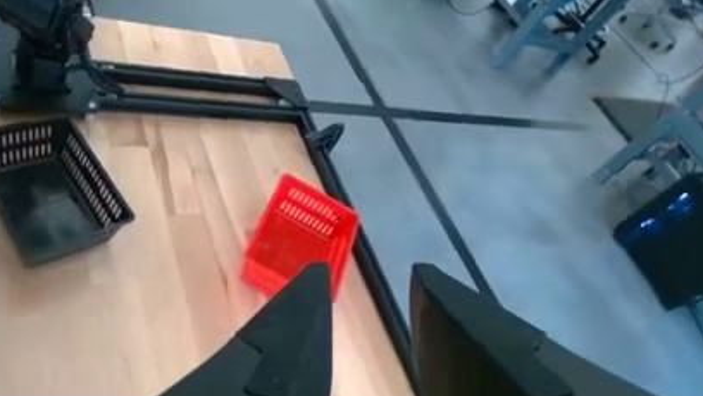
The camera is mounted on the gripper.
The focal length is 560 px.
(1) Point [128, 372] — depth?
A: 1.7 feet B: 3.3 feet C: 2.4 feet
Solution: A
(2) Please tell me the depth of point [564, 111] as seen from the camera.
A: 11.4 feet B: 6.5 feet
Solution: A
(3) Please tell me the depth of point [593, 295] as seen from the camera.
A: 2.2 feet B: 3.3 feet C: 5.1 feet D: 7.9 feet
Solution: D
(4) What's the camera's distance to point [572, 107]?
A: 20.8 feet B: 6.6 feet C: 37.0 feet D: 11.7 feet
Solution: D
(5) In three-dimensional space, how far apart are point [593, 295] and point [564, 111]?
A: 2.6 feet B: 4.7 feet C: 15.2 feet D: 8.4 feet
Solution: B
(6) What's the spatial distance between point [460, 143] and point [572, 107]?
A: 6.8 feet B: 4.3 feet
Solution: B
